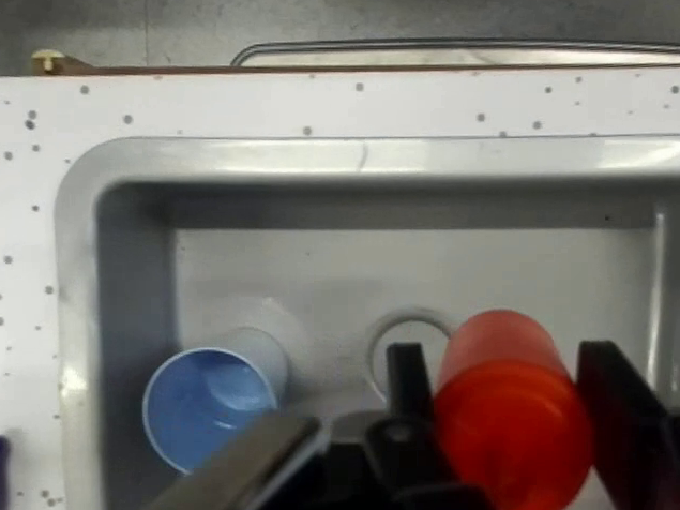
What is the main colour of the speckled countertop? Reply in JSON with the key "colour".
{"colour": "white"}
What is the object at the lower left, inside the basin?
A blue cup
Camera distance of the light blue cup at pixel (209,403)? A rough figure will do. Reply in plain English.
The camera depth at the light blue cup at pixel (209,403) is 0.31 m.
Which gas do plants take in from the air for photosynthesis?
Carbon dioxide
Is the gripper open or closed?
The gripper is partly open, with its fingers on either side of a red object.
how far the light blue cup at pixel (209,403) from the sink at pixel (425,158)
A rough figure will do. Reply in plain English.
Measured in 3D, the distance from the light blue cup at pixel (209,403) to the sink at pixel (425,158) is 0.13 m.
